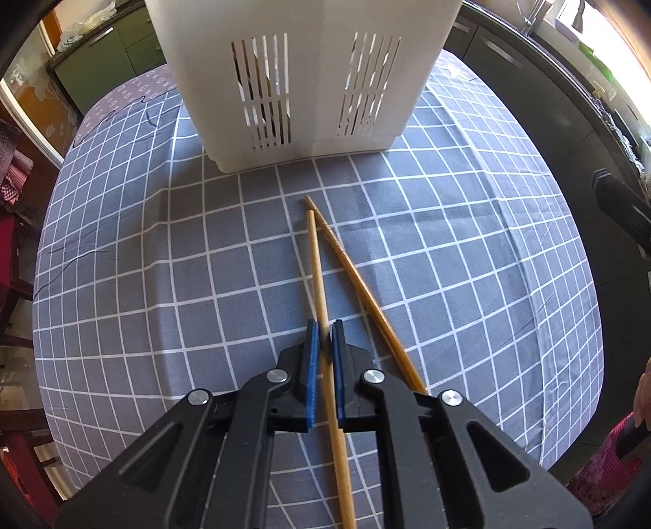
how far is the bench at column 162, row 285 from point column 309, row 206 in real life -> 10.5 cm
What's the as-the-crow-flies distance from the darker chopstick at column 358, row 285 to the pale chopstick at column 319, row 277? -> 2.2 cm
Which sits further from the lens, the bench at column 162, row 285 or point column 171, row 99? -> point column 171, row 99
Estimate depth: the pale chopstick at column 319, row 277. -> 13.5 cm
